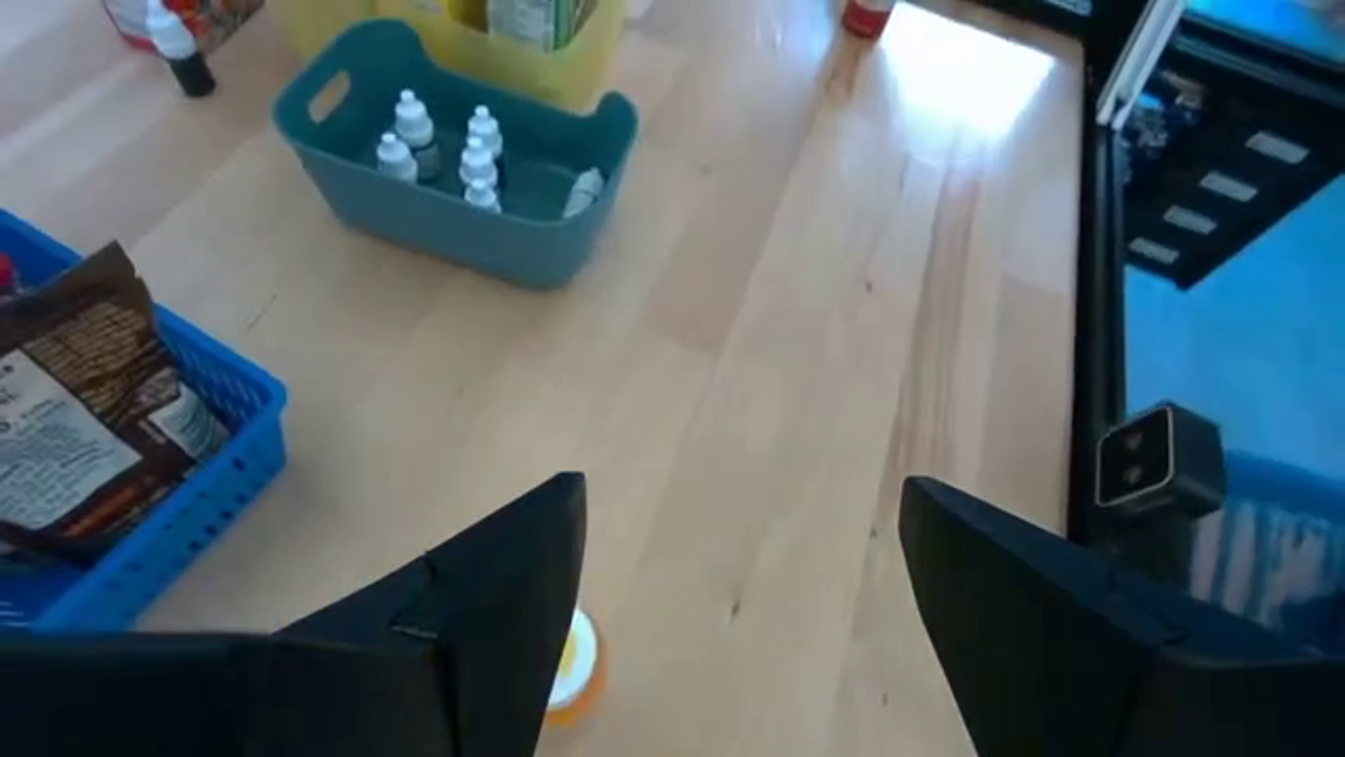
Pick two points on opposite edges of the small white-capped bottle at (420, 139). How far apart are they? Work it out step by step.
Real span ≈ 4.4 cm
Opposite edges: (400, 97), (438, 176)
Apparent span = √((438 - 400)² + (176 - 97)²) = 88 px
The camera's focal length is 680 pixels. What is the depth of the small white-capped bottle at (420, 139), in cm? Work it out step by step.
Depth = focal length × real span / apparent span = 680 × 4.4 / 88 = 34.0 cm
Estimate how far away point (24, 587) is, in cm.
23.3
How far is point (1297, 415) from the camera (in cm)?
152.8
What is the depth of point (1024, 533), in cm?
8.3
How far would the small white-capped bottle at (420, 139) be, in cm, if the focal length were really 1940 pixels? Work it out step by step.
Depth = focal length × real span / apparent span = 1940 × 4.4 / 88 = 97.0 cm
